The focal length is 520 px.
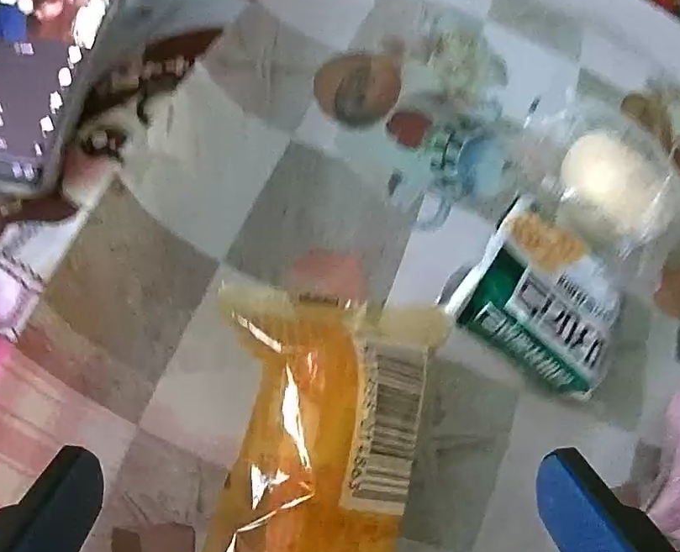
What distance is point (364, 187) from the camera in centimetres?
21.4

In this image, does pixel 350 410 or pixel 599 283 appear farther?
pixel 599 283

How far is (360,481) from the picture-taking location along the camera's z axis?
121mm

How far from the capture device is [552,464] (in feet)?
0.326

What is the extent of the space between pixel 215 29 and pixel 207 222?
0.408 feet

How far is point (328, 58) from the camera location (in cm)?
24.1

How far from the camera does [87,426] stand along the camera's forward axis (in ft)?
0.477

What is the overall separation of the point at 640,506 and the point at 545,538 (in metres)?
0.049

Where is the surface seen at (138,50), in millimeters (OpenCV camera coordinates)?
(-102, -117, 233)

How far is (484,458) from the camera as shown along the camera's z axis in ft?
0.570

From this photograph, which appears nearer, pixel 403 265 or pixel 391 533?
pixel 391 533

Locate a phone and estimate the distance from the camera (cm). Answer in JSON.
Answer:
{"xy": [50, 39], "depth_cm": 18.7}

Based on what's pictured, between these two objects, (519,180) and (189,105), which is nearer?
(189,105)

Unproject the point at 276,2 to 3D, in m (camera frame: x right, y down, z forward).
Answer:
(-0.032, -0.145, 0.244)

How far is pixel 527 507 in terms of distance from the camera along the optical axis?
168mm

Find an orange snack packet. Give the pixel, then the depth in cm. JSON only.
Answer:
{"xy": [311, 467], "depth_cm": 12.0}

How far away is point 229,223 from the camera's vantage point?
7.64 inches

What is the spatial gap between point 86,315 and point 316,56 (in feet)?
0.546

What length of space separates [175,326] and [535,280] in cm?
12.8
